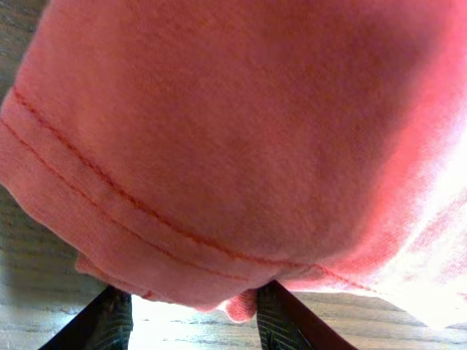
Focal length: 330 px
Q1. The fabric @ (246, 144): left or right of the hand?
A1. right

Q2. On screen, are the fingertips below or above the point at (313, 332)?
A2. above

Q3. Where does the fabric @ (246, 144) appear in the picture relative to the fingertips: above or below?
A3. above

